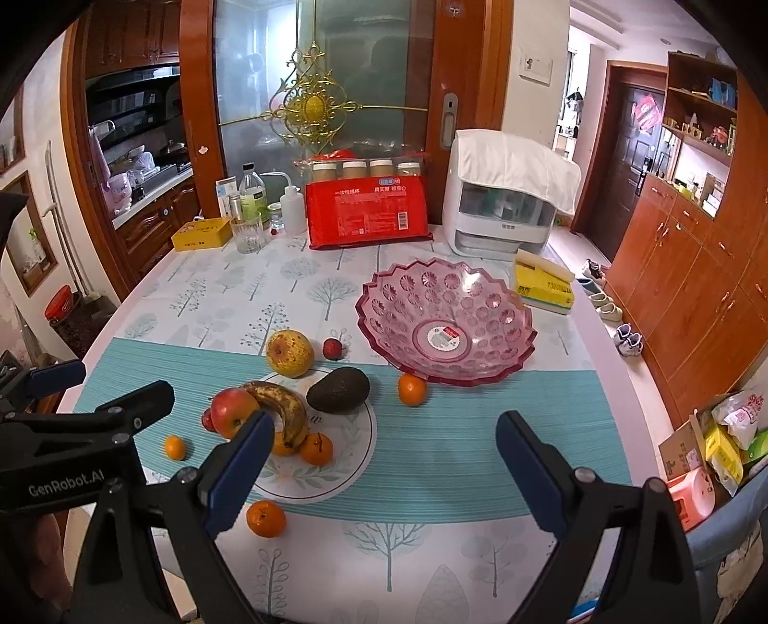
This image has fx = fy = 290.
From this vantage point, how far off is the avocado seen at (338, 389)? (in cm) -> 35.6 cm
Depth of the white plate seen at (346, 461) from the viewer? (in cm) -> 33.4 cm
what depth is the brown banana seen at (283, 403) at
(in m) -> 0.350 m
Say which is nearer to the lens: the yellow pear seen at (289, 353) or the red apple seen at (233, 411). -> the red apple
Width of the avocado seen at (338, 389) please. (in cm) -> 7.9 cm
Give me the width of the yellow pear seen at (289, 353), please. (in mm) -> 74 mm
